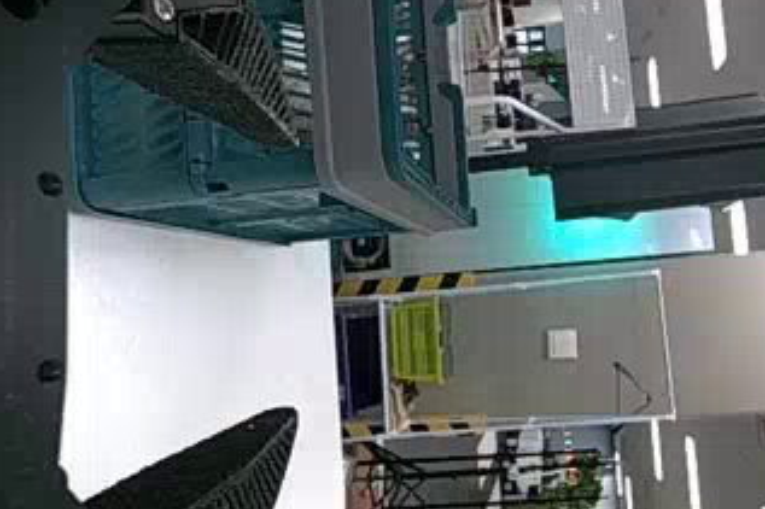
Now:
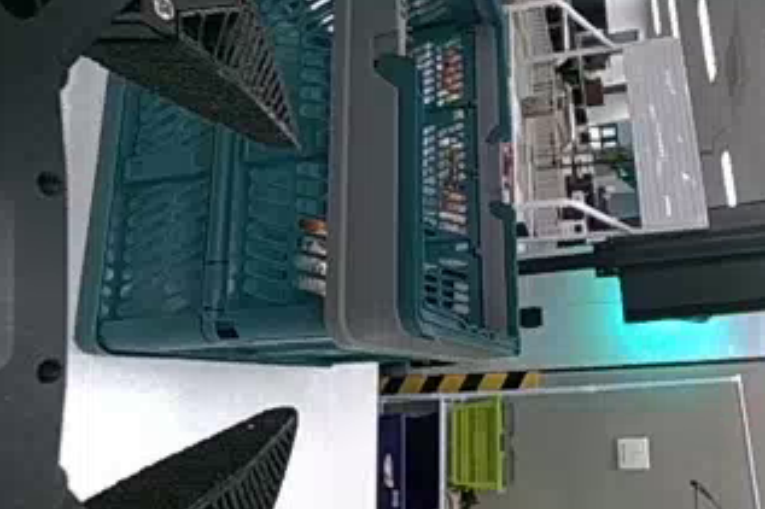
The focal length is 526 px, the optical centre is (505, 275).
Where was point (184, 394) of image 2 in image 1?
[161, 259]
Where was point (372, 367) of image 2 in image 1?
[325, 247]
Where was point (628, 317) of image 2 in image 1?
[560, 215]
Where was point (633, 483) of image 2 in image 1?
[562, 371]
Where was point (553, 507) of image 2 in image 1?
[490, 395]
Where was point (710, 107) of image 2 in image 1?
[639, 7]
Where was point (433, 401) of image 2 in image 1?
[371, 303]
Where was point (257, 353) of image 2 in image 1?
[225, 223]
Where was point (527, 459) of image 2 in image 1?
[464, 354]
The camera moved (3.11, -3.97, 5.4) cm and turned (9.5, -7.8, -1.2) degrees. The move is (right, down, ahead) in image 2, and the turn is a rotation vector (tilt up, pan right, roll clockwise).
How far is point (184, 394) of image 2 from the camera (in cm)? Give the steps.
In image 1: (161, 259)
Lens distortion: small
Without the rotation = (161, 259) rotated by (-9.5, 7.8, 1.2) degrees = (253, 339)
Disparity in x = 253 - 184 = 69 px
Pixels from centre = 253 - 505 = -252 px
Depth = (focal length * move right - pixels from centre * move ahead) / disparity = (526 * 3.11 - (-252) * 5.4) / 69 = (1635.86 - (-1360.8)) / 69 = 2996.66 / 69 = 43.4 cm
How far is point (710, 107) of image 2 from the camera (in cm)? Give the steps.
In image 1: (639, 7)
Lens distortion: small
Without the rotation = (639, 7) rotated by (-9.5, 7.8, 1.2) degrees = (711, 104)
Disparity in y = 104 - 107 = -3 px, too small to triangulate
Depth ≈ 680.3 cm
